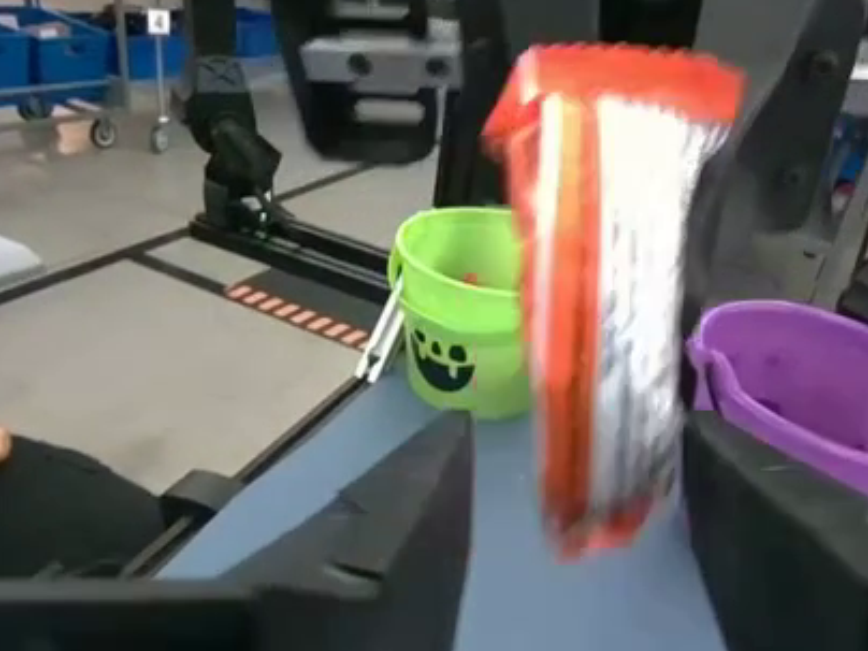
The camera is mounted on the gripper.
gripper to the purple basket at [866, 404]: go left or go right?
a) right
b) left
a

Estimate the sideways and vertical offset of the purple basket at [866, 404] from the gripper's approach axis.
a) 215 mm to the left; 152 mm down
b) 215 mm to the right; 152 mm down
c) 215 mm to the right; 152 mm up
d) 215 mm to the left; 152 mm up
b

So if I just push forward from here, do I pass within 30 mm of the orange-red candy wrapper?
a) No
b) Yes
a

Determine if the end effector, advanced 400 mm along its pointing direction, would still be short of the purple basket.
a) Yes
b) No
b

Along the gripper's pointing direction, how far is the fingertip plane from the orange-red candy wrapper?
5 mm.

